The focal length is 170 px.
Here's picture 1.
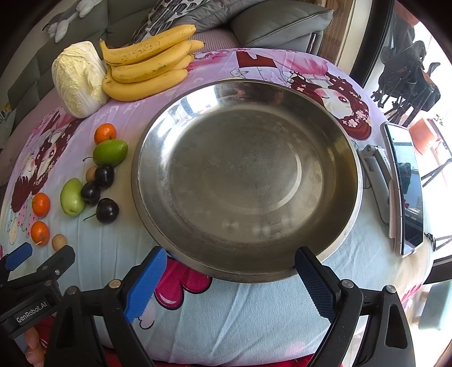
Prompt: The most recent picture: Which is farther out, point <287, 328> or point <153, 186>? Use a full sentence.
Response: Of the two, point <287, 328> and point <153, 186>, the farther is point <153, 186>.

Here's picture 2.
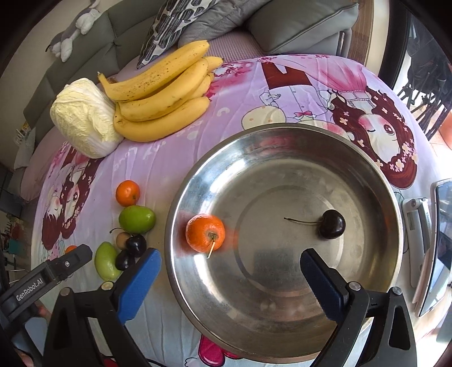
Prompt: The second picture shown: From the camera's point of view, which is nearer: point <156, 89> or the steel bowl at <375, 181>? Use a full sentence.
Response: Comparing how far point <156, 89> and the steel bowl at <375, 181> are from the camera, the nearer is the steel bowl at <375, 181>.

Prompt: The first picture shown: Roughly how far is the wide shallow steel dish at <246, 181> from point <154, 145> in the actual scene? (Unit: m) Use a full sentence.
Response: A string stretched from the wide shallow steel dish at <246, 181> to point <154, 145> would measure 0.105 m.

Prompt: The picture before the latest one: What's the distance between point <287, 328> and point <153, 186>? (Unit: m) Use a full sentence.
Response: The vector from point <287, 328> to point <153, 186> has a length of 0.177 m.

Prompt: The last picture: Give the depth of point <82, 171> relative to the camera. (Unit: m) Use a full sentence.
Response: From the lens, point <82, 171> is about 0.285 m away.

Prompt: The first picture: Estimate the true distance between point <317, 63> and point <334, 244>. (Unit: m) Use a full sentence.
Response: distance from point <317, 63> to point <334, 244> is roughly 0.416 m

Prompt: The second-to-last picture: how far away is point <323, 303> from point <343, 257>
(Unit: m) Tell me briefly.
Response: Straight-line distance, point <343, 257> to point <323, 303>: 0.088 m.

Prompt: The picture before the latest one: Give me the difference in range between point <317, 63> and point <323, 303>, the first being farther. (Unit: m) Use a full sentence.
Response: The camera's distance to point <317, 63> is greater than its distance to point <323, 303> by 0.212 m.

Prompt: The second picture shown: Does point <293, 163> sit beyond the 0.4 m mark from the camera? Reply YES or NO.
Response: NO

